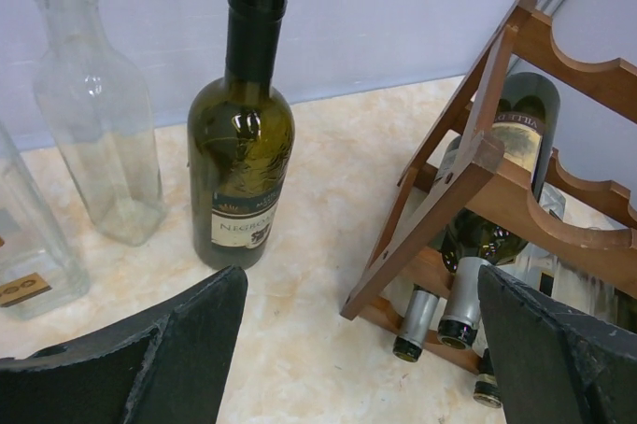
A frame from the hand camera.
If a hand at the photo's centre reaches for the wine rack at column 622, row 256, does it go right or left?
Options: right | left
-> right
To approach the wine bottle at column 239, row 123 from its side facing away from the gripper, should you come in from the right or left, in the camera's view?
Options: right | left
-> left
